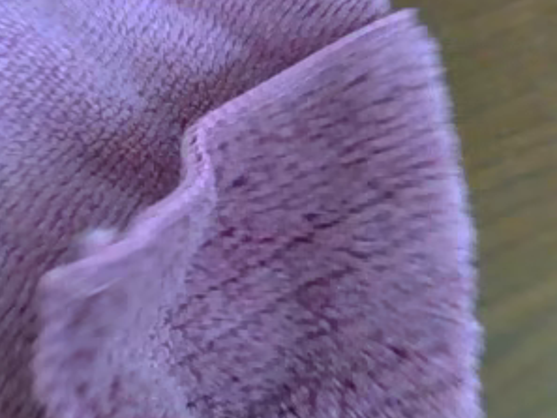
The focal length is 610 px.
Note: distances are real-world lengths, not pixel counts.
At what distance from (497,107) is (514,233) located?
0.026 metres

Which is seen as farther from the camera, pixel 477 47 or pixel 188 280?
pixel 477 47

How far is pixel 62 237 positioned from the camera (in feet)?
0.370

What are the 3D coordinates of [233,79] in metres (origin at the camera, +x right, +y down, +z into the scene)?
(-0.009, -0.025, 0.122)

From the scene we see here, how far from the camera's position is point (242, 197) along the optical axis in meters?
0.116

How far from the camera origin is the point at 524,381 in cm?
12.7

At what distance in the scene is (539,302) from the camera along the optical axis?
13.0 cm

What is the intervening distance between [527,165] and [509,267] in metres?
0.021

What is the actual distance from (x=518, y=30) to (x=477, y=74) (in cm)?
1.3

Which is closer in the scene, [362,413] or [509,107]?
[362,413]

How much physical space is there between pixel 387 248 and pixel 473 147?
30mm

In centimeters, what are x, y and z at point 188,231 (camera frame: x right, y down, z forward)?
(-1.7, 0.4, 11.1)

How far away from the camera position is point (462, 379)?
117mm

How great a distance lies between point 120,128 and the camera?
0.117m

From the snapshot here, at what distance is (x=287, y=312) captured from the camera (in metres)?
0.115

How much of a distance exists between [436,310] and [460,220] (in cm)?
1.8

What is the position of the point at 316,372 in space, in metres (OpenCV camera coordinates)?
(0.007, 0.030, 0.114)

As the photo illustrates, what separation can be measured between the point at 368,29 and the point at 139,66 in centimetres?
4.5

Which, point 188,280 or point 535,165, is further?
point 535,165

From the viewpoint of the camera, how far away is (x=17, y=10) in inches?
4.59

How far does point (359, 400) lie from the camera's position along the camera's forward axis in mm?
113
